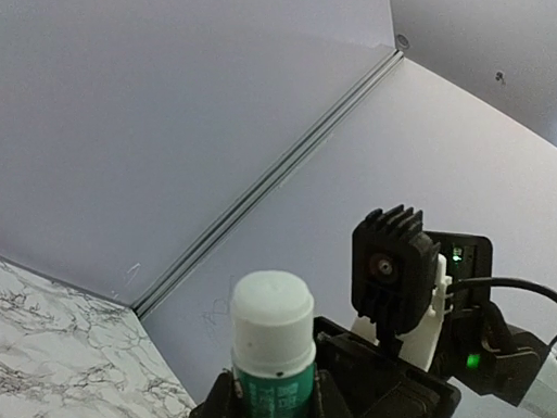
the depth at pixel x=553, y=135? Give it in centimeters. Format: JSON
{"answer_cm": 176.9}
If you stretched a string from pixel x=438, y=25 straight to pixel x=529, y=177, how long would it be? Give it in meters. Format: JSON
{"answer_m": 1.691}
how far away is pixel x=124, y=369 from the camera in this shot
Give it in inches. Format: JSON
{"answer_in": 21.1}
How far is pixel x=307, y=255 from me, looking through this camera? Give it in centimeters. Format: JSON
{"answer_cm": 77.1}
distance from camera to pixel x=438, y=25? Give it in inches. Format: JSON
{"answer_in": 75.6}
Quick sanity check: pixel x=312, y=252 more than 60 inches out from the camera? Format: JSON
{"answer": false}
